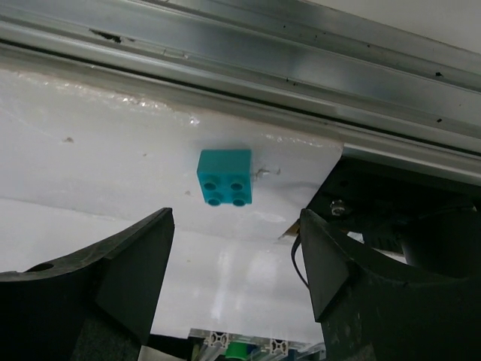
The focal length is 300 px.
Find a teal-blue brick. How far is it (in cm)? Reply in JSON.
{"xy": [224, 168], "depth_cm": 17.3}
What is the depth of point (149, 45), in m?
0.158
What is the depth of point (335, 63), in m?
0.161
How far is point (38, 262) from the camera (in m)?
0.365
